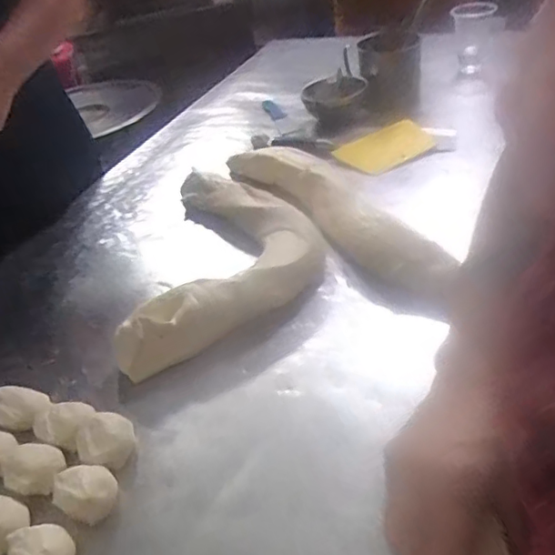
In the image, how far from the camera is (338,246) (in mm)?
790

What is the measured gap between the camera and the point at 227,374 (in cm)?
63.8

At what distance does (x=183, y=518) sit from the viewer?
0.502 meters

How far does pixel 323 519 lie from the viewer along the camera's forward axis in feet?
1.574

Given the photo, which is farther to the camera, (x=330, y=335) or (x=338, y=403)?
(x=330, y=335)

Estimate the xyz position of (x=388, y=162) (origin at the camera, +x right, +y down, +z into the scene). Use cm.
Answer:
(19.7, -20.5, 104.0)

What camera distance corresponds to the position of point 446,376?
379 mm

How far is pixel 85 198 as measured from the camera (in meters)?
0.994

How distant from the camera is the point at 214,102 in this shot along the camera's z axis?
128.9 centimetres

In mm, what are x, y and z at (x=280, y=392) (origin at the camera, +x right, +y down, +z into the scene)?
(3, 120, 609)

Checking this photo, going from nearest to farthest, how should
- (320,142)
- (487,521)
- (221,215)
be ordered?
1. (487,521)
2. (221,215)
3. (320,142)

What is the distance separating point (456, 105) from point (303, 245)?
614 mm

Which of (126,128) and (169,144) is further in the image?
(126,128)

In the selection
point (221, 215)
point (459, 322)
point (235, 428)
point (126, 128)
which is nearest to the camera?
point (459, 322)

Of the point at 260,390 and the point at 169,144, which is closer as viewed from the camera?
the point at 260,390

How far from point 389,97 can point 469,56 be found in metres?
0.207

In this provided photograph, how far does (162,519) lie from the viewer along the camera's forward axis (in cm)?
50.2

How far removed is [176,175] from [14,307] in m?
0.404

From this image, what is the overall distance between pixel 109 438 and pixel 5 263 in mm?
435

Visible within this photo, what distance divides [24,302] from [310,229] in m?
0.403

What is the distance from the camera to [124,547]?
1.605 feet

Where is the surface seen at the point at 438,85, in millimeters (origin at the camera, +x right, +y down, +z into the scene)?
(320, -383, 1163)

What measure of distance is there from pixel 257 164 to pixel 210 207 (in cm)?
11.7
